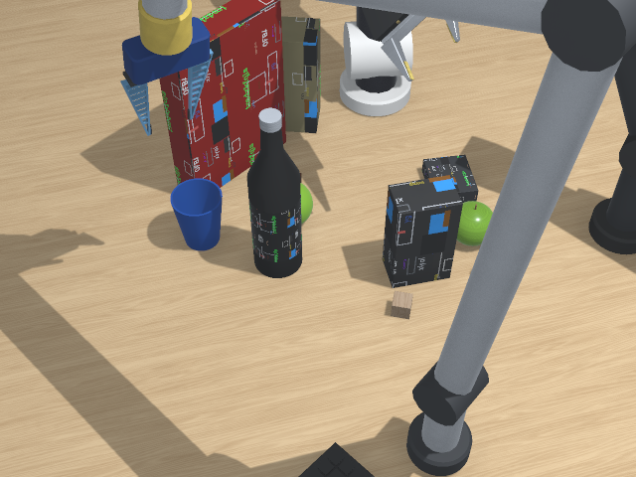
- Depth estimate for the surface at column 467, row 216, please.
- 1.39 m
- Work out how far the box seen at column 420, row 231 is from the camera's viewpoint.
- 1.29 m
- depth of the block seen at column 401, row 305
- 1.33 m
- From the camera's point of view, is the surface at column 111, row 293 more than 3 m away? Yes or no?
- no
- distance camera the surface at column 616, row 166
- 1.55 m
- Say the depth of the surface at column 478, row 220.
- 1.39 m
